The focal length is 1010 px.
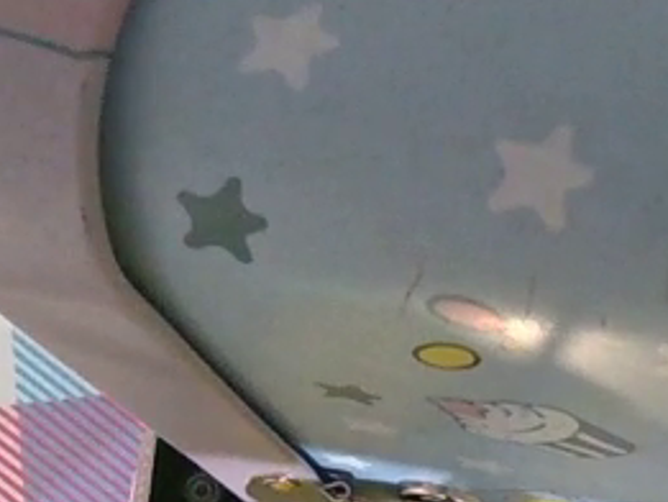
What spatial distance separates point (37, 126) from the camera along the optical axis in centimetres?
7.0

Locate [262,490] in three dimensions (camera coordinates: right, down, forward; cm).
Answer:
(-0.9, 3.1, 13.1)

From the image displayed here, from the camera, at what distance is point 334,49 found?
7.0cm

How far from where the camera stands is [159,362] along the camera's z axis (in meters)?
0.087

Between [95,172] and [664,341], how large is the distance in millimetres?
40

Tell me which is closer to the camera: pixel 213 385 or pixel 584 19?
pixel 584 19

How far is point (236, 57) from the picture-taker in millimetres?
71

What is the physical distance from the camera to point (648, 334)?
6.7 cm

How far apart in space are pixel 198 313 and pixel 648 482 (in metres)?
0.046

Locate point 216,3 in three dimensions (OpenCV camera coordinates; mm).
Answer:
(-8, -17, 72)

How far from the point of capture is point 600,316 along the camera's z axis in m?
0.067

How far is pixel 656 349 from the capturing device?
0.068 meters

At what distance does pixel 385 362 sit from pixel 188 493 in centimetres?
14.5

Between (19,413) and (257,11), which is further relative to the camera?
(19,413)

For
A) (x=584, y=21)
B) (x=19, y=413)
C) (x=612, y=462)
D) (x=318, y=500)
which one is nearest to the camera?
(x=584, y=21)

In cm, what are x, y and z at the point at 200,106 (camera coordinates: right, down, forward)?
(-0.9, -1.0, 7.1)

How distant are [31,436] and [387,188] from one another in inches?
29.49

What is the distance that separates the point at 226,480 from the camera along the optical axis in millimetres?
131

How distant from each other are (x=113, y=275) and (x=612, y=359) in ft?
0.119

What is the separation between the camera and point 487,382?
7.7 cm

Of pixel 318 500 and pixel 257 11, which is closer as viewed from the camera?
pixel 257 11

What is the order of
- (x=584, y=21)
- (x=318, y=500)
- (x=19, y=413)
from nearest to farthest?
(x=584, y=21), (x=318, y=500), (x=19, y=413)
